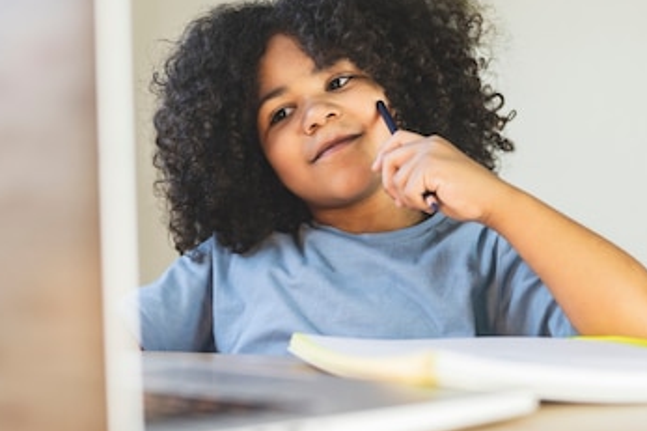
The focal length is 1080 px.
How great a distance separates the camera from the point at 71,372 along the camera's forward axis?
26 cm

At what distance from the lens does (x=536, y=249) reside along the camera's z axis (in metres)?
1.07

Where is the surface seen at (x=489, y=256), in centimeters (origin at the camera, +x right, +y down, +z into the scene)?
(21, 5, 134)

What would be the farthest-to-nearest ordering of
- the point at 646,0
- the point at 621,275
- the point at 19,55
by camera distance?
the point at 646,0, the point at 621,275, the point at 19,55

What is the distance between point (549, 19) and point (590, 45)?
0.41 feet

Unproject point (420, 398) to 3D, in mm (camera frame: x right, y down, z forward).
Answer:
(39, 74, 431)

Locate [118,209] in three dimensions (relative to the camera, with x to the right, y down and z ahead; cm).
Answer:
(-5, 0, 25)

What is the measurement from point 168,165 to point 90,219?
1.46 meters

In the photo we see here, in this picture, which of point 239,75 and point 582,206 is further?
point 582,206

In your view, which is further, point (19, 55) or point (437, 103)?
point (437, 103)

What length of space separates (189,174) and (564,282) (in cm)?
75

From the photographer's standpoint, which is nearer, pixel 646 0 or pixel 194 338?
pixel 194 338

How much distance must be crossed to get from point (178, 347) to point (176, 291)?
74 mm

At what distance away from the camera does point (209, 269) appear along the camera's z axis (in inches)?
57.3

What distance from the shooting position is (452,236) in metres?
1.38

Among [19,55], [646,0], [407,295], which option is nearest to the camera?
[19,55]

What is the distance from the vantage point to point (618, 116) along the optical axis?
2.74 m

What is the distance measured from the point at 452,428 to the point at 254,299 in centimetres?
97

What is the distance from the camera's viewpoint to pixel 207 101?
1600 millimetres

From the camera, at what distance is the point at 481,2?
8.85ft

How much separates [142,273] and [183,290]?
141cm

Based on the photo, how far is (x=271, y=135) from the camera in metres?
1.58

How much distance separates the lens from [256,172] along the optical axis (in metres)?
1.62
